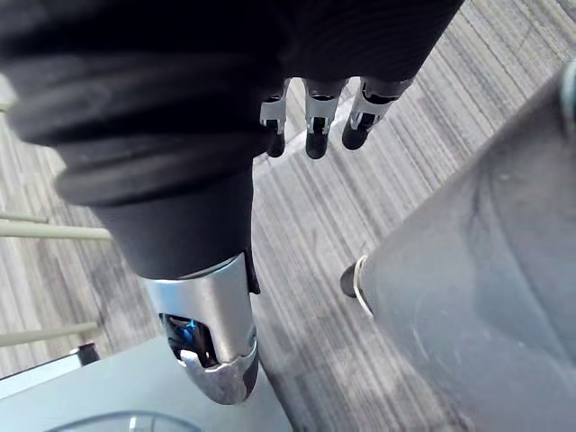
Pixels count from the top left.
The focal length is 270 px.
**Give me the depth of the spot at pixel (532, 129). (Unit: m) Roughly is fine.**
It's roughly 0.08 m from the lens.

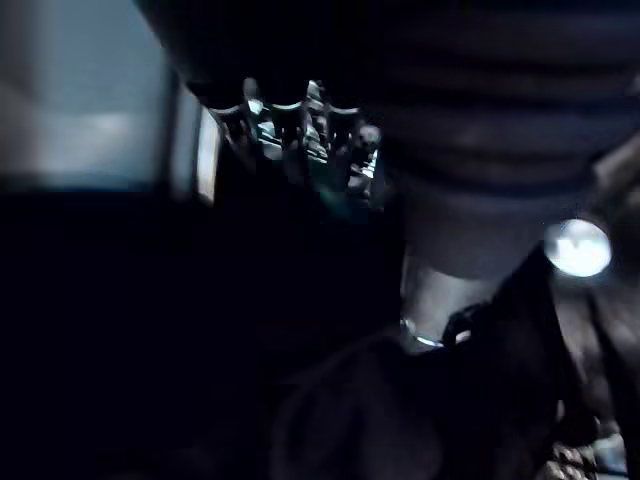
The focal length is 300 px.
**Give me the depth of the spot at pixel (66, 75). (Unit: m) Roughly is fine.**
It's roughly 0.08 m from the lens.

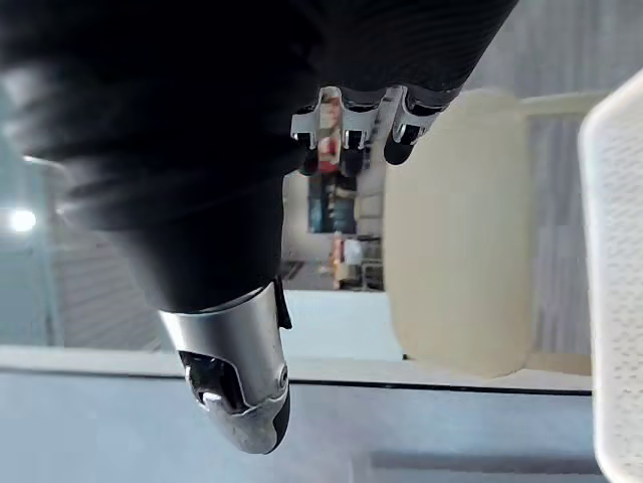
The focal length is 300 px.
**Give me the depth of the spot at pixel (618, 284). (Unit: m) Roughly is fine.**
It's roughly 0.31 m from the lens.

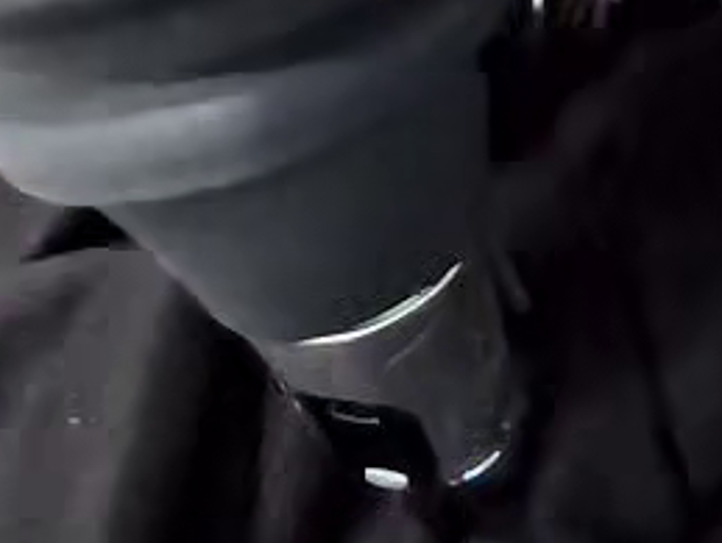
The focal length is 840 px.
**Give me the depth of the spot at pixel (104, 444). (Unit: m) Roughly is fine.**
It's roughly 0.10 m from the lens.

